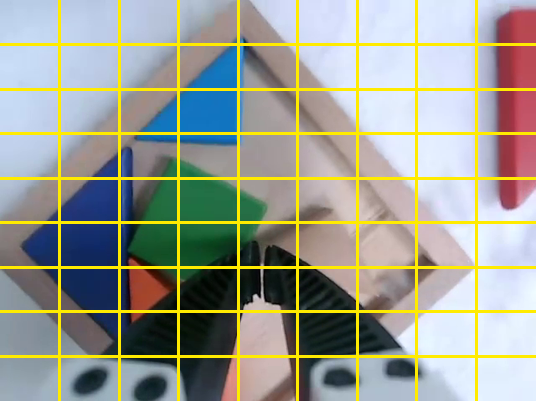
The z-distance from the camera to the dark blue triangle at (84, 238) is 127 millimetres.
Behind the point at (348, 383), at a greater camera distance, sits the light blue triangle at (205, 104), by 53 millimetres.
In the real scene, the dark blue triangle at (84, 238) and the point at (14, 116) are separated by 47 millimetres, point to point.
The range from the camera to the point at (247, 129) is 131 millimetres.
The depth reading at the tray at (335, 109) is 132 millimetres.
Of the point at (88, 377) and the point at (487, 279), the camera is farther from the point at (487, 279).
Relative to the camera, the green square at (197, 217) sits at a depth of 129 millimetres.
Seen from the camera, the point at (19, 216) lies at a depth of 126 millimetres.
